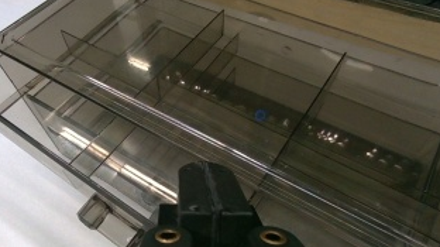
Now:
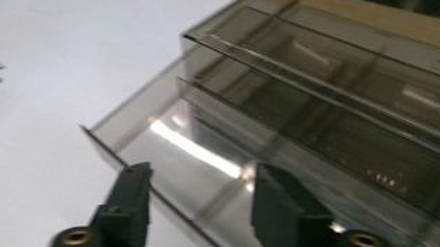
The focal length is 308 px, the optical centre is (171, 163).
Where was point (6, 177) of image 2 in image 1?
out of view
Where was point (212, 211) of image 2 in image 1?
hidden
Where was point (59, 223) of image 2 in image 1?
out of view
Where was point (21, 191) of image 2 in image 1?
out of view
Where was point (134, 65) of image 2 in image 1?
hidden
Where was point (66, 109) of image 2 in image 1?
out of view
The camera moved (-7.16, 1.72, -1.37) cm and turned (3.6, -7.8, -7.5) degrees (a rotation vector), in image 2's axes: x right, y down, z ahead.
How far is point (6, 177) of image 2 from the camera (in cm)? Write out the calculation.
In image 1: out of view, so can't triangulate
Estimated depth ≈ 27.5 cm
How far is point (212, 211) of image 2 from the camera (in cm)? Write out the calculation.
In image 1: hidden, so can't triangulate
Estimated depth ≈ 22.9 cm
